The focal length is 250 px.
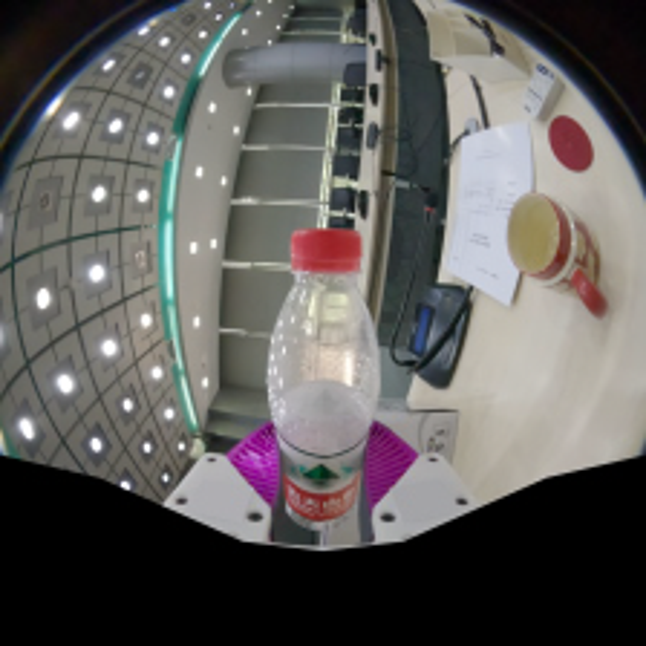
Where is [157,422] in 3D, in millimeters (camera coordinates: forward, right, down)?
(2585, -2221, 1338)

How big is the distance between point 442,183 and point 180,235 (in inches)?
126.14

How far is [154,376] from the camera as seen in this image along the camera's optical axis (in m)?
2.627

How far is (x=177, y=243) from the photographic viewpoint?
289.6 centimetres

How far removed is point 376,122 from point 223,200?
3879 millimetres

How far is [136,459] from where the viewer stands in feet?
6.300

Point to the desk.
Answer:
(546, 353)

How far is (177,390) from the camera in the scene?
3281 mm

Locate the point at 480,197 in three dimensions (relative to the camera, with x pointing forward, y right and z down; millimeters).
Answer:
(331, 267, -213)

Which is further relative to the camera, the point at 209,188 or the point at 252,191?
the point at 252,191

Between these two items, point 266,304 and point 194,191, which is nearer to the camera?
point 194,191

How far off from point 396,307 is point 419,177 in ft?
3.352

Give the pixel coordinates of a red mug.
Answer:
(555, 249)

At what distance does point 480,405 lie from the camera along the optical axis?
328 millimetres

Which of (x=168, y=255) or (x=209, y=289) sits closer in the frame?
(x=168, y=255)

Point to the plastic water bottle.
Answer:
[318,370]

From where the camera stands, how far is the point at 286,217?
186.17 inches

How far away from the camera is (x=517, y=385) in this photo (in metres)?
0.250

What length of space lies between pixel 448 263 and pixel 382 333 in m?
1.526

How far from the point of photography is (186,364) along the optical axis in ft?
11.433
